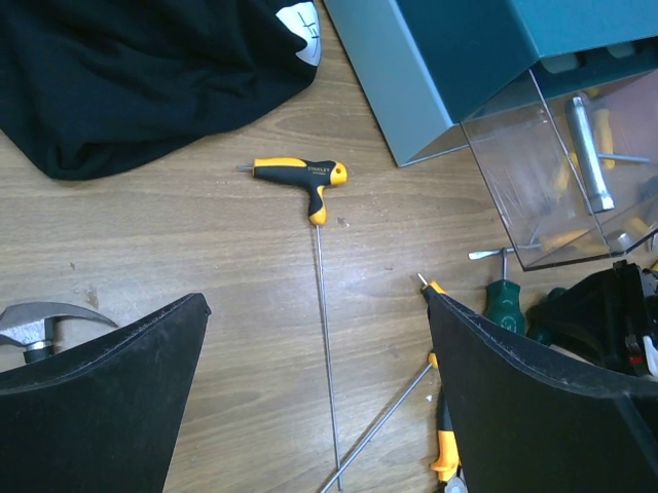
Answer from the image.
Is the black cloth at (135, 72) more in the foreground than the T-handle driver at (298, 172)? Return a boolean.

True

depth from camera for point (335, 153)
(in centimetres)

Around 36 centimetres

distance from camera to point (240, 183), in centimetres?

Around 32 centimetres

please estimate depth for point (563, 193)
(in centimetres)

Around 25 centimetres

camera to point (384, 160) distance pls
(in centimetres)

Around 37 centimetres

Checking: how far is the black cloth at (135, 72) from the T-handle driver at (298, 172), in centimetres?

Around 13 centimetres

